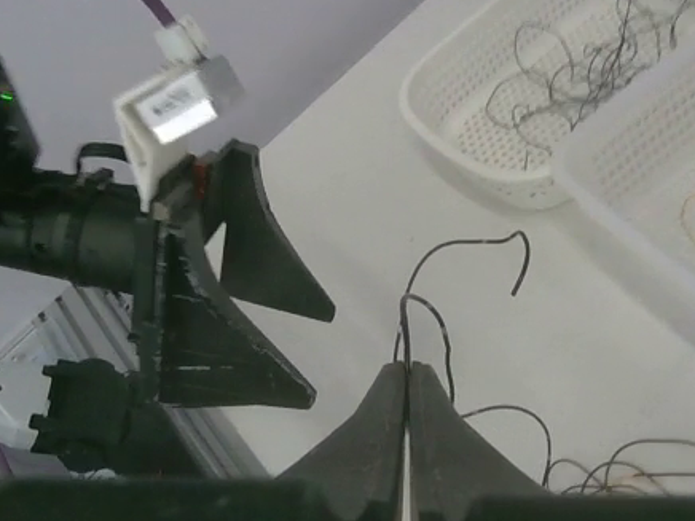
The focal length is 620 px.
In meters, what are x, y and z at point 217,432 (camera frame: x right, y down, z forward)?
(-0.133, 0.178, 0.644)

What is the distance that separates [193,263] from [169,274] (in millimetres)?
14

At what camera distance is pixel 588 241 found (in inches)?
23.05

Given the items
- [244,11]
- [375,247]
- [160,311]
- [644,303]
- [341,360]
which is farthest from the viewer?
[244,11]

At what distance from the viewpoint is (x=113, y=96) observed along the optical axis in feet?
2.592

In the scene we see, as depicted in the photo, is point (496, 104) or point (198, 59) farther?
point (496, 104)

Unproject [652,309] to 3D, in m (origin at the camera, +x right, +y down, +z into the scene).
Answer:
(0.269, 0.043, 0.523)

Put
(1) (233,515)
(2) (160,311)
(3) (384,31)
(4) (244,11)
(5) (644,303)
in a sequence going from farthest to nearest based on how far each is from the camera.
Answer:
(3) (384,31), (4) (244,11), (5) (644,303), (2) (160,311), (1) (233,515)

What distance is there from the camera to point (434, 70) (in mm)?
704

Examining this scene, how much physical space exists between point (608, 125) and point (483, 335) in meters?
0.218

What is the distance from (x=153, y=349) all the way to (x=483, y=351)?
349mm

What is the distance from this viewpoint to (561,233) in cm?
60.4

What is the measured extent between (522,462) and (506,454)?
15mm

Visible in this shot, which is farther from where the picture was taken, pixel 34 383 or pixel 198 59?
pixel 34 383

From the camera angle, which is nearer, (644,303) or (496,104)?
(644,303)

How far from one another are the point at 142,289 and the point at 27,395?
307mm

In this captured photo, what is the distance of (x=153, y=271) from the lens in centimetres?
28.9

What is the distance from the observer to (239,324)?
0.311 metres

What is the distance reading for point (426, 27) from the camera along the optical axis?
0.869m

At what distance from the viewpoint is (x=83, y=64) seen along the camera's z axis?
753 mm

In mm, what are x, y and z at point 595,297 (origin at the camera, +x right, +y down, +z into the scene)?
(228, 33, 552)

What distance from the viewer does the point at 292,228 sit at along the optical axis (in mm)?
760

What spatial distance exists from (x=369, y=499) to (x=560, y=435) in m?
0.479
